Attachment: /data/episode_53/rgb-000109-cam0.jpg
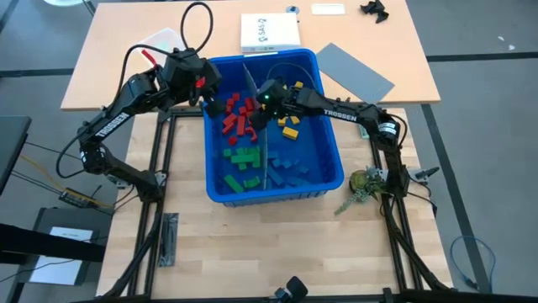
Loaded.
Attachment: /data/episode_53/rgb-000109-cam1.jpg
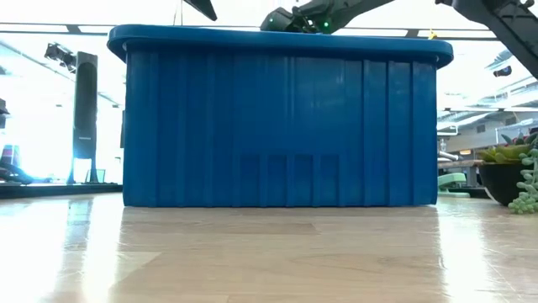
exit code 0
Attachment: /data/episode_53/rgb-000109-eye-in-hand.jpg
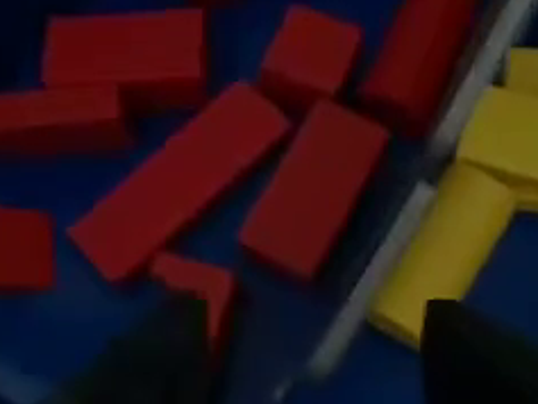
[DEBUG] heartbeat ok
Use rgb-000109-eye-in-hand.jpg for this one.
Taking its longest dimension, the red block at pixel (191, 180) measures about 0.09 m.
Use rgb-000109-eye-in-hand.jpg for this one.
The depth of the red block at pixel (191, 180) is 0.27 m.
